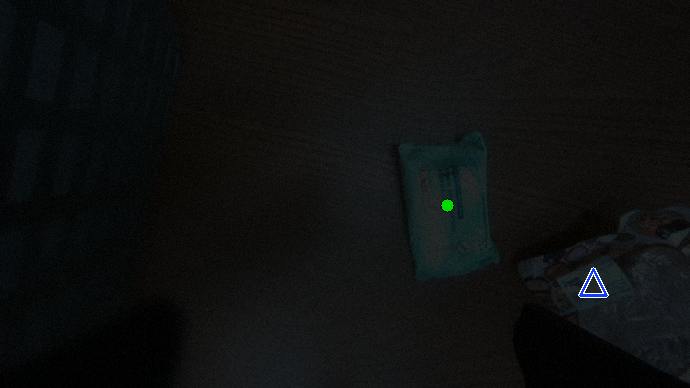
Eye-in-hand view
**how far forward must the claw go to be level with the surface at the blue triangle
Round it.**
Approx. 7in.

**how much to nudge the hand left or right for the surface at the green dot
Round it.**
4in to the right, roughly.

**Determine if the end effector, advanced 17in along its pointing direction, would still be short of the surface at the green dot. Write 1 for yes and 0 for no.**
0

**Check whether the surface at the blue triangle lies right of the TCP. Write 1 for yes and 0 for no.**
1

